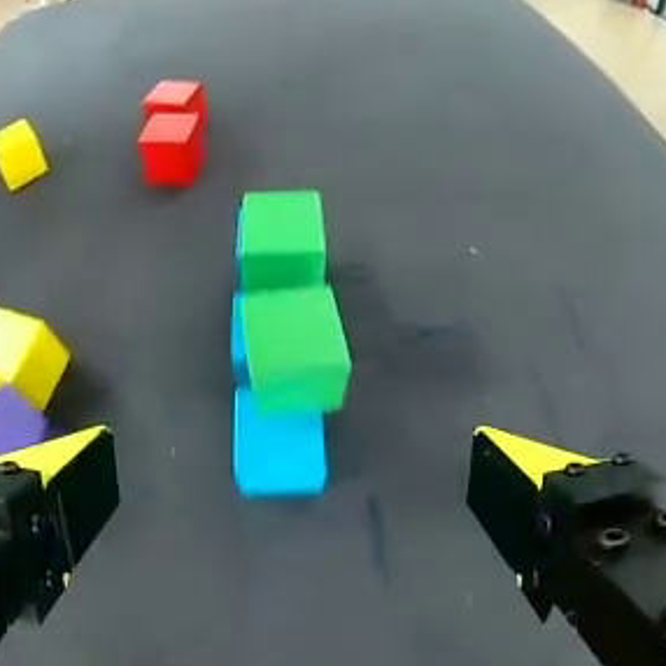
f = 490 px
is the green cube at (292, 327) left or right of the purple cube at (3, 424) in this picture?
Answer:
Right.
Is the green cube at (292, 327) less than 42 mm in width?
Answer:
Yep.
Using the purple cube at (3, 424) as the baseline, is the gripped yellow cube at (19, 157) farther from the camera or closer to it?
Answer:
Farther.
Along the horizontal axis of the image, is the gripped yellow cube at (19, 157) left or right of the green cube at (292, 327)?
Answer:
Left.
